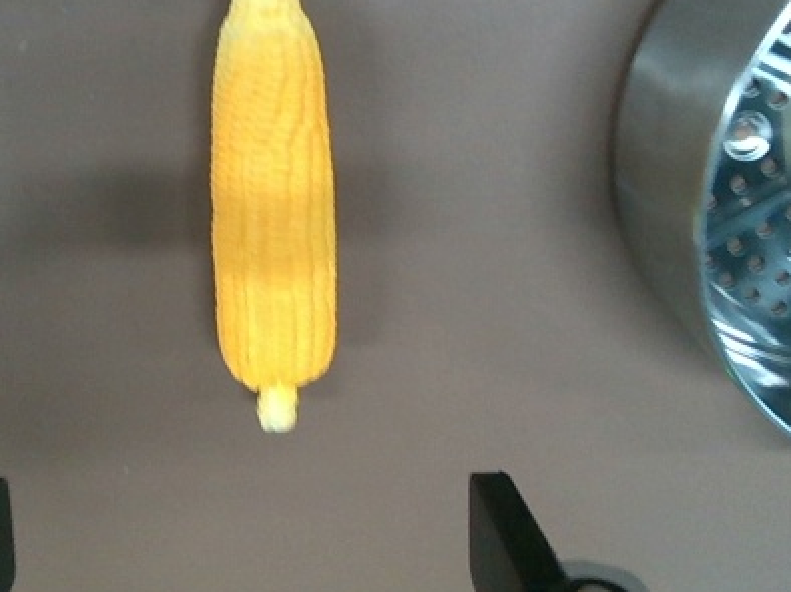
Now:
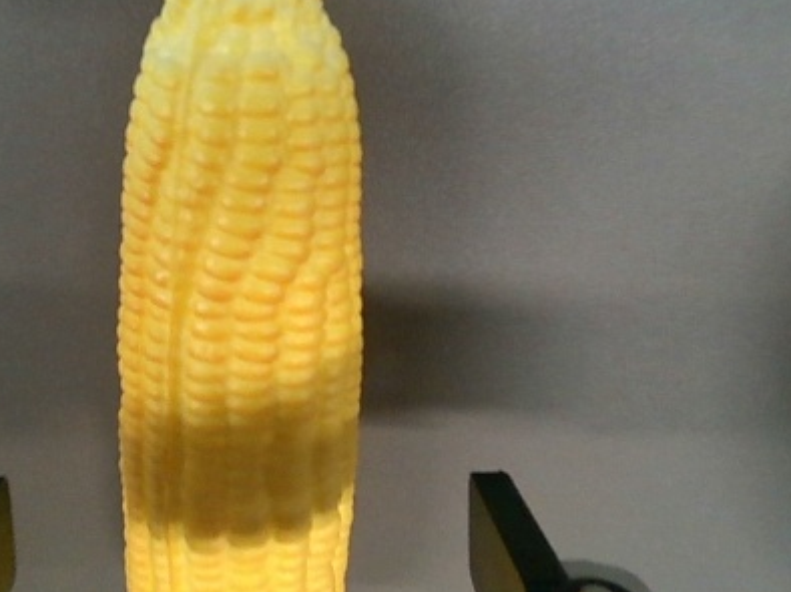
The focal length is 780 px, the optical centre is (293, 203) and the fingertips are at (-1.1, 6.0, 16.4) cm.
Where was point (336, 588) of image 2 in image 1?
[330, 315]
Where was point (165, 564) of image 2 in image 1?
[241, 295]
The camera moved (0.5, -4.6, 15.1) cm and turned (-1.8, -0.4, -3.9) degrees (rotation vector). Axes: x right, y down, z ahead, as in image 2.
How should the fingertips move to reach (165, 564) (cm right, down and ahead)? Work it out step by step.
Match in image 1: (241, 295)
Lens distortion: small
Without the rotation = (241, 295) rotated by (1.8, 0.4, 3.9) degrees = (241, 267)
Shift in y = 267 − 564 = -297 px
Pixels from centre = 267 − 203 = 64 px
Depth = (focal length × move down − pixels from centre × move ahead) / shift = (780 × (-4.6) − 64 × 15.1) / (-297) = (-3588 − 966.4) / (-297) = -4554.4 / (-297) = 15.3 cm
Right of the camera = (x − centre x) × depth / focal length = (165 − 293) × 15.3 / 780 = -2.5 cm
Down from the camera = (y − centre y) × depth / focal length = (564 − 203) × 15.3 / 780 = 7.1 cm
Offset = (right, down, depth) − fingertips = (-2.5, 7.1, 15.3) − (-1.1, 6.0, 16.4) = (-1.4, 1.1, -1.1) cm
Would the fingertips close on that exact spot? maybe
